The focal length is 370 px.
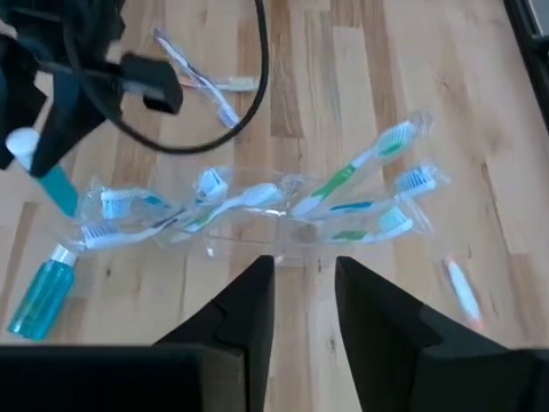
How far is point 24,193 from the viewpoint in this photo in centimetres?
38.9

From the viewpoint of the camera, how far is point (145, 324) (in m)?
0.351

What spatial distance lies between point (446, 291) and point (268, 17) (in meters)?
0.415

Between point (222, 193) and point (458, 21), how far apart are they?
502 mm

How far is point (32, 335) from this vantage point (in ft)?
1.070

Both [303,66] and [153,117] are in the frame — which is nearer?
[153,117]

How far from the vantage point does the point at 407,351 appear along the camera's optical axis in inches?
2.41

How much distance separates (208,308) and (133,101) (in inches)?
16.85

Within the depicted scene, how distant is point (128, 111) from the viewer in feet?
1.435

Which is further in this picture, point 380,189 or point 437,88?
point 437,88

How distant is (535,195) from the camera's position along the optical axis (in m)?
0.440

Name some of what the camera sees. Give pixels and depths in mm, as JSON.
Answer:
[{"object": "table", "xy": [304, 287], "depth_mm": 377}, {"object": "white cap", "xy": [24, 145], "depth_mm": 251}]

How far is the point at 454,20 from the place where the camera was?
53.9 cm

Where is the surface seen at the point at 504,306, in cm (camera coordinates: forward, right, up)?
(38.7, 24.0, -10.4)

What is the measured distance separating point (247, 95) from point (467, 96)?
287 millimetres

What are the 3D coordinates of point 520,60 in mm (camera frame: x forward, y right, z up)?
(520, 345, 204)

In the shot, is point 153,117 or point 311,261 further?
point 153,117

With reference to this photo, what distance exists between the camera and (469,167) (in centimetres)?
44.7
